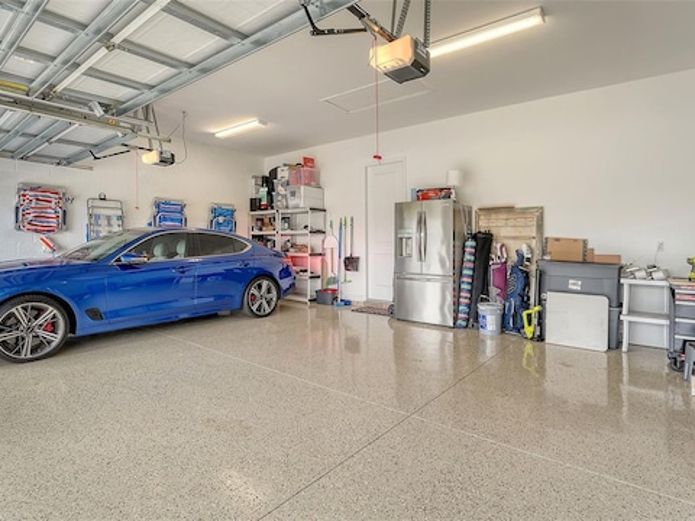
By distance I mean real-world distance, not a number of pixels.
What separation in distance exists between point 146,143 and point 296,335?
4168 millimetres

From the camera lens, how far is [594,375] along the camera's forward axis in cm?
322

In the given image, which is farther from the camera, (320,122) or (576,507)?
(320,122)

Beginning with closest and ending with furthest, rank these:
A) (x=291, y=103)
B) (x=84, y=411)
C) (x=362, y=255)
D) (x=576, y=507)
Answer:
(x=576, y=507), (x=84, y=411), (x=291, y=103), (x=362, y=255)

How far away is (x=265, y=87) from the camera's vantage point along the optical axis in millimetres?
4271

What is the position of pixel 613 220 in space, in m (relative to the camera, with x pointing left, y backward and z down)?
(-3.02, -4.39, -0.46)

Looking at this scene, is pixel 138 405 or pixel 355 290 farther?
pixel 355 290

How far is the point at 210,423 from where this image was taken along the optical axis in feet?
7.54

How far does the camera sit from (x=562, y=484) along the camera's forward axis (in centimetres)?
175

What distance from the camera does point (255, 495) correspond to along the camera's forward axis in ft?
5.37

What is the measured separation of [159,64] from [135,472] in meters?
2.78

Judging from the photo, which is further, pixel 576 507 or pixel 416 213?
pixel 416 213

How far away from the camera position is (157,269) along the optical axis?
427cm

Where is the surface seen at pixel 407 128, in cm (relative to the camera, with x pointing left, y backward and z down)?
(-94, -595, -207)

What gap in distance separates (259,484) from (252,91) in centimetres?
407

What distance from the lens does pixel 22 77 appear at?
3.05 metres

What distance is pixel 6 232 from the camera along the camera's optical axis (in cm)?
492

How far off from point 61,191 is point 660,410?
23.1 feet

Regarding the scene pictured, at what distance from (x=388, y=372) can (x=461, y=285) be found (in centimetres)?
223

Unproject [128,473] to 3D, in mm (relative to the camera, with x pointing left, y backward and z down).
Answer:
(1039, -1779, 1010)

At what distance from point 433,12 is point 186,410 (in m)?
3.40

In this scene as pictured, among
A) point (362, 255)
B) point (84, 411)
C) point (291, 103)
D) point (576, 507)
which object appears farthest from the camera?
point (362, 255)

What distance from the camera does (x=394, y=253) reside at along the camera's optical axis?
567 centimetres
